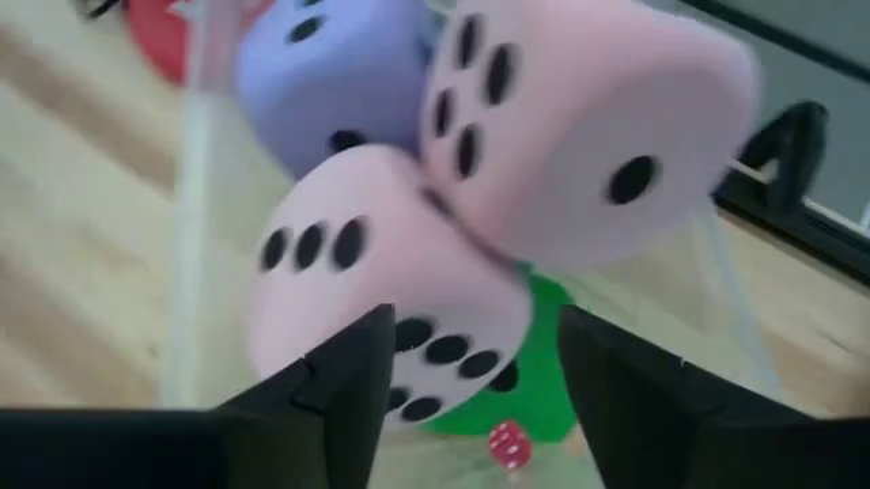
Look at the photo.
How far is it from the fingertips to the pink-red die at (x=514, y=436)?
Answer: 5.9 inches
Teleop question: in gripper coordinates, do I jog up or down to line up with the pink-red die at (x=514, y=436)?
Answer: down
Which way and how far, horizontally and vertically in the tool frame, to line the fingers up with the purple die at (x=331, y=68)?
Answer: 2.0 inches to the left, 2.4 inches up
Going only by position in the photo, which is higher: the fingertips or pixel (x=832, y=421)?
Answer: the fingertips
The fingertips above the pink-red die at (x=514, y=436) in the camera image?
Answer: yes
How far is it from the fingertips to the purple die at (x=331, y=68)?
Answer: 4.5 inches
